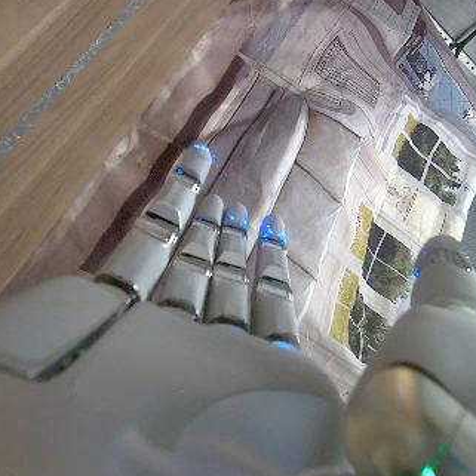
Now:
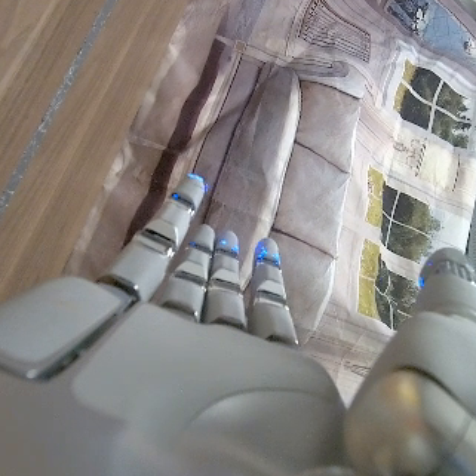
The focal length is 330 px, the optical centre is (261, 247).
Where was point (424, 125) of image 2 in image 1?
[418, 176]
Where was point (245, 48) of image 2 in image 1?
[263, 69]
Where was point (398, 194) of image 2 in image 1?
[384, 234]
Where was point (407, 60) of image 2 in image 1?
[410, 114]
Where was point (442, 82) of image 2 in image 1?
[440, 141]
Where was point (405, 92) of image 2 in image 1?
[404, 143]
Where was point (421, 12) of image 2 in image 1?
[429, 75]
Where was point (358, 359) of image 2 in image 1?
hidden
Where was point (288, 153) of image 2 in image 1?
[287, 171]
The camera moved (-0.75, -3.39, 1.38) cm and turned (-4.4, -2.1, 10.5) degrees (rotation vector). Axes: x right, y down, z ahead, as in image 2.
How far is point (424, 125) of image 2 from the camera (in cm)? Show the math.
In image 1: (418, 176)
Lens distortion: small, but non-square pixels can throw off triangulation
Estimated depth ≈ 88.8 cm
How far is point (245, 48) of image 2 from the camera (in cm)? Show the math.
In image 1: (263, 69)
Lens distortion: small, but non-square pixels can throw off triangulation
Estimated depth ≈ 76.3 cm
